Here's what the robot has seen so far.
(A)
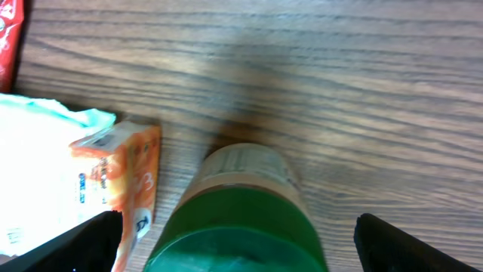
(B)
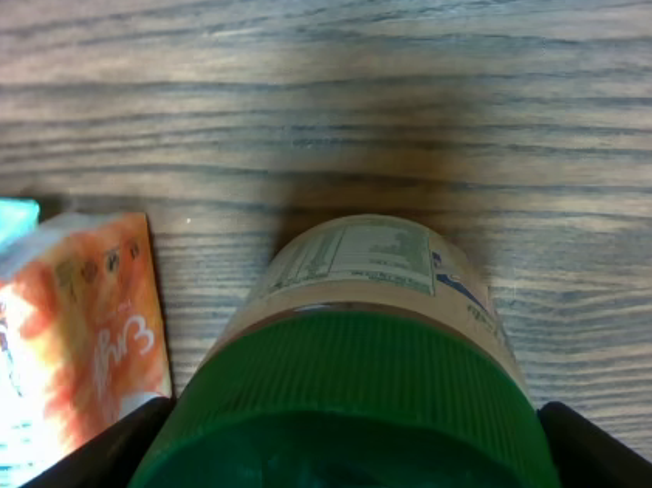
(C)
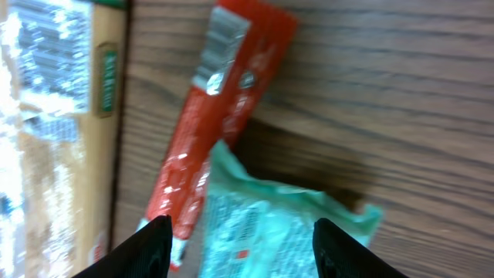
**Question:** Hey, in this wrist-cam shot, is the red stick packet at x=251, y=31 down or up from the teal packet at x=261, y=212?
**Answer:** up

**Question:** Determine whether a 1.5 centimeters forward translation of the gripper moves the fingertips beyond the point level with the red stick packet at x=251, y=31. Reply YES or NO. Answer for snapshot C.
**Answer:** NO.

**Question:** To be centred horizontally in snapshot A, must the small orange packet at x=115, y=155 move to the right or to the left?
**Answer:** right

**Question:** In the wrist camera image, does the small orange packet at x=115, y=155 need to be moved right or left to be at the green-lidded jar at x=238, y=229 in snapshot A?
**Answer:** right

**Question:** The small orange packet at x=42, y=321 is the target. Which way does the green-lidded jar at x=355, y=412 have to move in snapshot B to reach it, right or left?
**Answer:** left

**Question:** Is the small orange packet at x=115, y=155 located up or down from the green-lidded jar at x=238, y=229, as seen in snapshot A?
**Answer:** up

